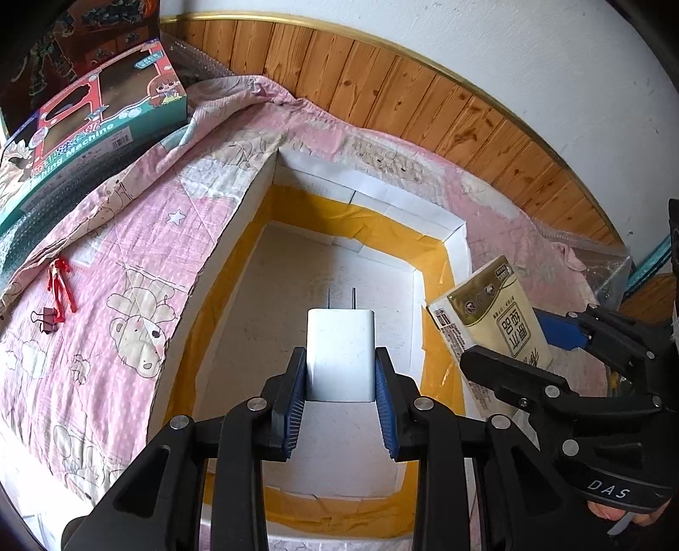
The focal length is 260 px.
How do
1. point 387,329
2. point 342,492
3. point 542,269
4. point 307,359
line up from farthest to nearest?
1. point 542,269
2. point 387,329
3. point 342,492
4. point 307,359

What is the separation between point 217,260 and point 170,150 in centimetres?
29.6

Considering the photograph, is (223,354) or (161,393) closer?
(161,393)

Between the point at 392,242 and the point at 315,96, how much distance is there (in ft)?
1.446

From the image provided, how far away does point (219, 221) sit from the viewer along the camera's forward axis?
0.314 meters

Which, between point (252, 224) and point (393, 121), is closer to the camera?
point (252, 224)

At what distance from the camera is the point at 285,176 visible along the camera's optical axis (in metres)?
0.260

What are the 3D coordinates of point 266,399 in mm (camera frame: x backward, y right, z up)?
(-80, -25, -38)

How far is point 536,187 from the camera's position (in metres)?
0.535

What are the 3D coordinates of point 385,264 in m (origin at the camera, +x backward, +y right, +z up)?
(-0.347, 0.062, 0.030)

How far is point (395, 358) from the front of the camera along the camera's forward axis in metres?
0.298

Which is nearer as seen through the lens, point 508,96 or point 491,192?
point 508,96

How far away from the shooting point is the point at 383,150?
51.8cm

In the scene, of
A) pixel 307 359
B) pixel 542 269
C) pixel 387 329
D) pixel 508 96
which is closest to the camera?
pixel 307 359

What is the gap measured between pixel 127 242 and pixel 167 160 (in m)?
0.144

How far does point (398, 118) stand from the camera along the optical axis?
0.506 m

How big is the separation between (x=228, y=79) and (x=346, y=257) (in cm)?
54.0

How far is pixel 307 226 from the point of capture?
0.324 m

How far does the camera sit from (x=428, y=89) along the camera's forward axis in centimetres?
42.2

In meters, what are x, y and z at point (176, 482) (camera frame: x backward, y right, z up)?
(-0.041, -0.040, -0.048)

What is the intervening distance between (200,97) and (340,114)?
334 millimetres

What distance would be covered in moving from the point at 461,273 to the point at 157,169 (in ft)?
1.436

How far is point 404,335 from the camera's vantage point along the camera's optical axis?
1.032ft
